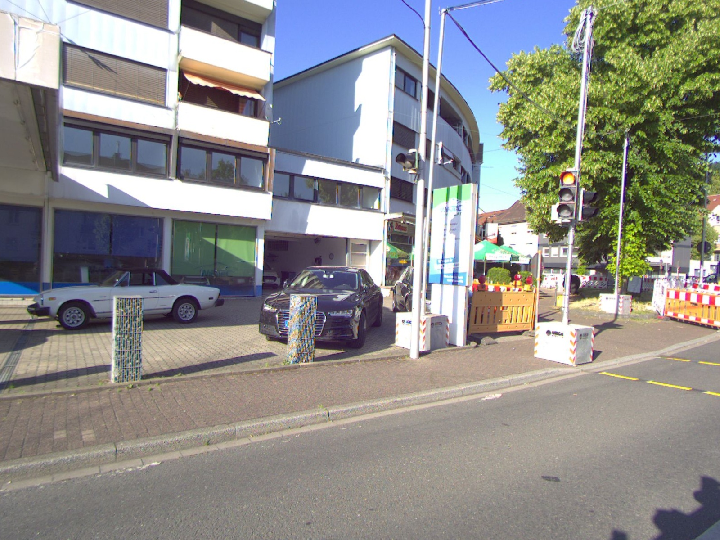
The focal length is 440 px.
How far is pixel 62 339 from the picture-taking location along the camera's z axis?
751 centimetres

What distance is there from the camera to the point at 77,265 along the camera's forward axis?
14385mm

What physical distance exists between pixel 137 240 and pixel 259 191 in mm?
4807

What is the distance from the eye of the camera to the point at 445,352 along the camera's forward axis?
7.70 metres

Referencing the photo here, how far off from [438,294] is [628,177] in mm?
11662

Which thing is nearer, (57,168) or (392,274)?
(57,168)

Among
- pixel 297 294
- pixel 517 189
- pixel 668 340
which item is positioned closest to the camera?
pixel 297 294

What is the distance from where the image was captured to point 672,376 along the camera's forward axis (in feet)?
22.9

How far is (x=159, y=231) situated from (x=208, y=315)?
6.09m

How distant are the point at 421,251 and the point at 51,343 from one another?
6.58m

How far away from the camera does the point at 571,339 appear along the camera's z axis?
309 inches

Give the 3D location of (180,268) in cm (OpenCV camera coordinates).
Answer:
(-677, -4, 1635)

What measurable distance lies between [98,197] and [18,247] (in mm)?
2829

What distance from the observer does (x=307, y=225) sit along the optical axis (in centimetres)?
1932

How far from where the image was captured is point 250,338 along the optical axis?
27.0 feet

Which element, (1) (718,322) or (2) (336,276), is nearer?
(2) (336,276)

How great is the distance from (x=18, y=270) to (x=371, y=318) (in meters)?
11.5

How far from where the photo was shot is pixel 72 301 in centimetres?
888

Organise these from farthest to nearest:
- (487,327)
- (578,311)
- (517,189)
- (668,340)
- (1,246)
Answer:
(517,189)
(578,311)
(1,246)
(668,340)
(487,327)

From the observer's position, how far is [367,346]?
26.2ft

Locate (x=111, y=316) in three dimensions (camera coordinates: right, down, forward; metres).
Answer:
(-2.92, 0.52, 5.05)

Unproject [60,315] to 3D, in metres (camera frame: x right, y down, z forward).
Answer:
(-6.20, 0.90, 8.83)

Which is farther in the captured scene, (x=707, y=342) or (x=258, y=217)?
(x=258, y=217)
